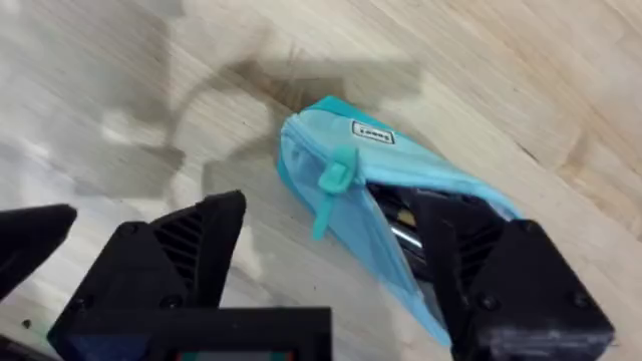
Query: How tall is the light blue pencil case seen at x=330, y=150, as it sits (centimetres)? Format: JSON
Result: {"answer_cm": 11.0}
